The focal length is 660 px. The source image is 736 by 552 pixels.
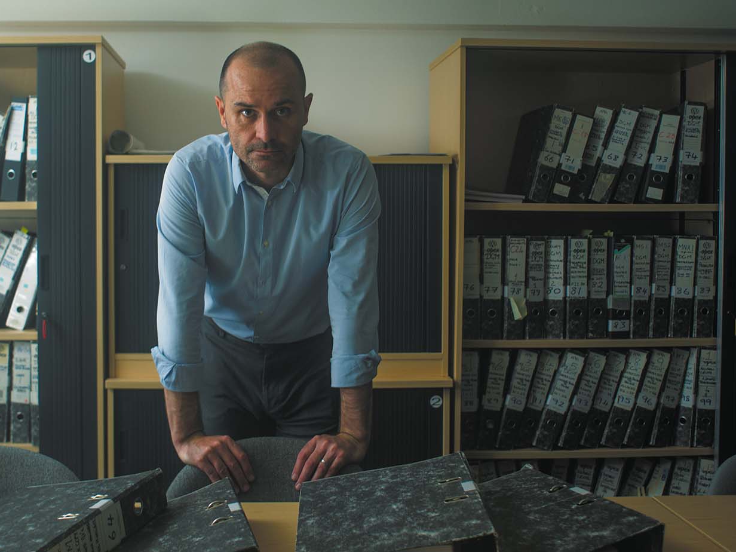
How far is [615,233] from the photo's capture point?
255cm

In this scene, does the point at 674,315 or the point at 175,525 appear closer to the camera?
the point at 175,525

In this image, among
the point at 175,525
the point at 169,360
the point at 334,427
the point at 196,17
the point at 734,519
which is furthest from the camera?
the point at 196,17

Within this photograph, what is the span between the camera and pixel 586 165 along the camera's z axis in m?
2.46

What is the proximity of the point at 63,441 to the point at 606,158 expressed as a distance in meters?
2.10

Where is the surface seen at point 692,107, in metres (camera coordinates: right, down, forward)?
(1.10, -0.58, 2.47)

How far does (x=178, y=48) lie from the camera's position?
243 centimetres

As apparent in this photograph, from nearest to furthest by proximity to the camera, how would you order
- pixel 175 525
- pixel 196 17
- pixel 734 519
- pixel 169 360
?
pixel 175 525, pixel 734 519, pixel 169 360, pixel 196 17

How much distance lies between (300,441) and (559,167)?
4.96ft

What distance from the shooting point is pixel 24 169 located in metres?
2.11

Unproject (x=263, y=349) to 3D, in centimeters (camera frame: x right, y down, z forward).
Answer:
(-28, 19, 171)

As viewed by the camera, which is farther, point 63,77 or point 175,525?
point 63,77

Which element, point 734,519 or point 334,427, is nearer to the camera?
point 734,519

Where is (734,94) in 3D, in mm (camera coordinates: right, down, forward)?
(1193, -601, 2391)

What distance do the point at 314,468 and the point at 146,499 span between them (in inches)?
16.2

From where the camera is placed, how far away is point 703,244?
2474 millimetres

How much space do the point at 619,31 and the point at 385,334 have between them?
1.50m

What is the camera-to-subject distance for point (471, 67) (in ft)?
8.46

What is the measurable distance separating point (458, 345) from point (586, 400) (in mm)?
568

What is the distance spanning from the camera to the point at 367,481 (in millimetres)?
1024

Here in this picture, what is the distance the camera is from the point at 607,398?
8.29 ft

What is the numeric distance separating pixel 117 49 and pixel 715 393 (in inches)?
97.2

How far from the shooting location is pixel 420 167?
7.36ft
